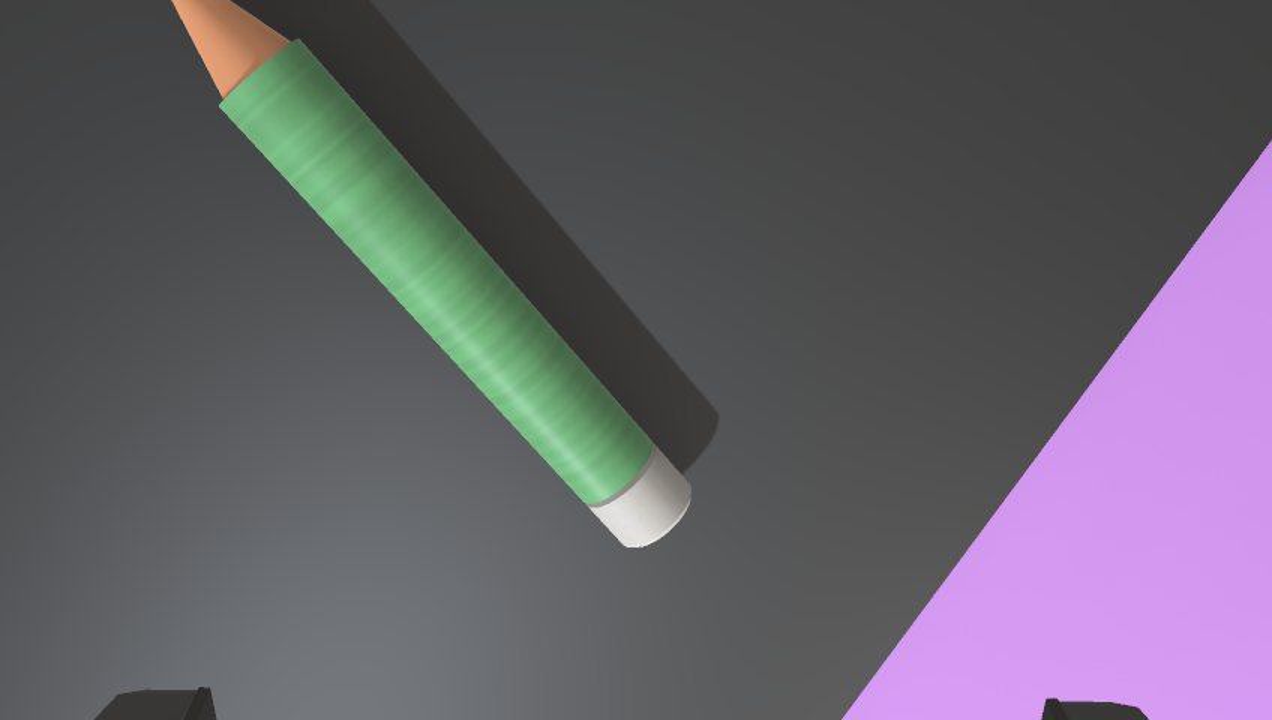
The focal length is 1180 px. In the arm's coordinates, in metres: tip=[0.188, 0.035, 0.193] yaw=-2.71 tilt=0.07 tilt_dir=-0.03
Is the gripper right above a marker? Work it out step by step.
Marker: at (435, 269)
Spot straight below the gripper: (670, 287)
Offset right in the picture ≈ -0.037 m
Offset up in the picture ≈ 0.007 m
Picture right, in the arm's axes = (cos(yaw), sin(yaw)) = (cos(-2.71), sin(-2.71)) = (-0.908, -0.418)
Picture up, in the arm's axes = (-sin(yaw), cos(yaw)) = (0.418, -0.908)
Move = offset right · picture right + offset up · picture up = -0.037 · (-0.908, -0.418) + 0.007 · (0.418, -0.908) = (0.037, 0.009) m
New position = tip + move = (0.188, 0.035) + (0.037, 0.009) = (0.225, 0.044) m
Distance to move = √(0.037² + 0.009²) = 0.038 m
Lined up (within 0.02 m)? 0.038 ≥ 0.02, so no
